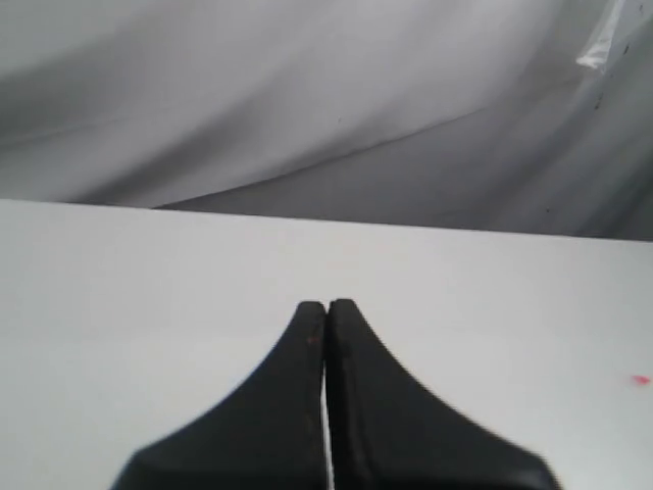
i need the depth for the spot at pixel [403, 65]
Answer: around 93.3 centimetres
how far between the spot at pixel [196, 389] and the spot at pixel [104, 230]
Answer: around 30.8 centimetres
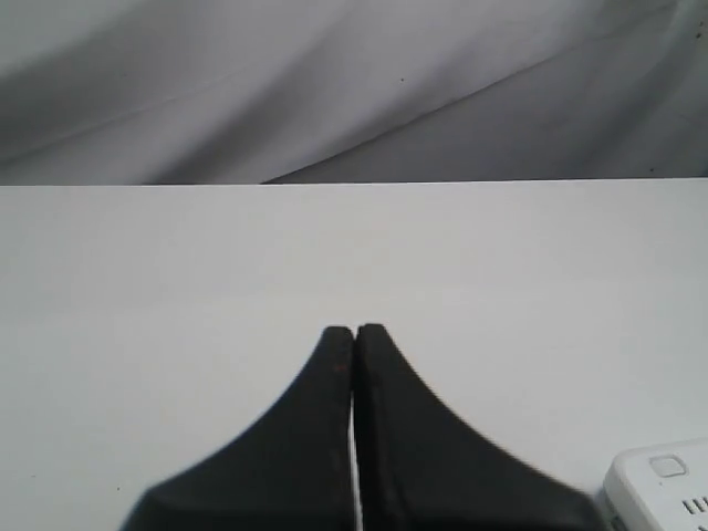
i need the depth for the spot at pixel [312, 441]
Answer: around 7.1 centimetres
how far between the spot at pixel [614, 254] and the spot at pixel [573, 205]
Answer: around 12.3 centimetres
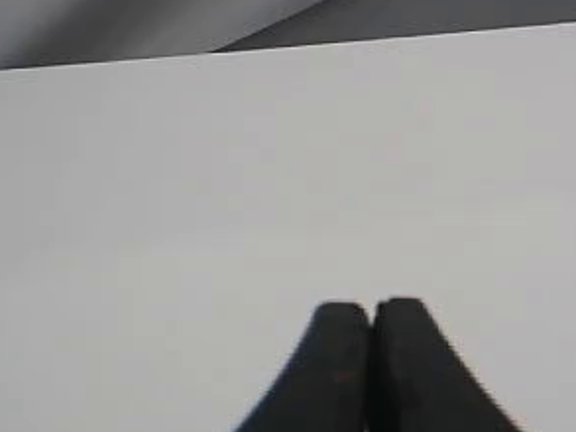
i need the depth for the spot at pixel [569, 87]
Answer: around 63.1 centimetres
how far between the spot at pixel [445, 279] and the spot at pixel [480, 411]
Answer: around 38.1 centimetres
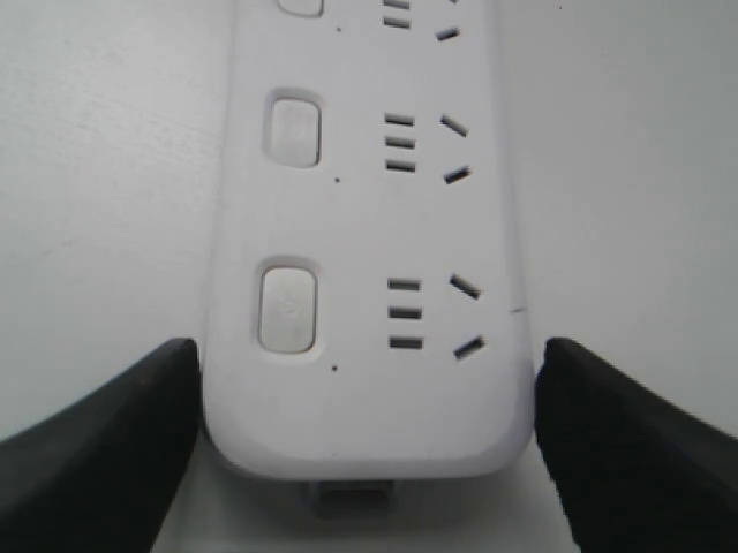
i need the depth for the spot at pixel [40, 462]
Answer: around 7.0 centimetres
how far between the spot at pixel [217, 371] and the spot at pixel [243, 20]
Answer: around 8.6 centimetres
